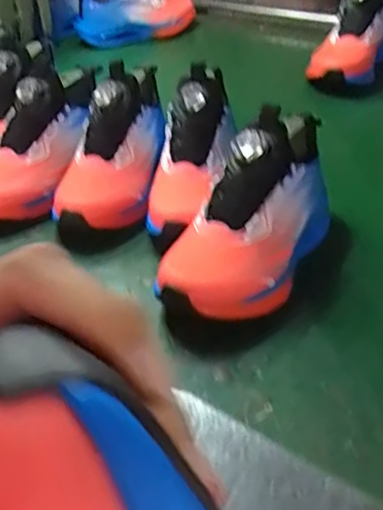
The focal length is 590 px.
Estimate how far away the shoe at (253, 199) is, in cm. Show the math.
Edge pixels: (319, 119), (200, 317)
True span across the view ≈ 19.6 cm
Apparent span = √((319 - 200)² + (317 - 119)²) = 231 px
Distance = focal length × true span / apparent span = 590 × 19.6 / 231 = 50.1 cm
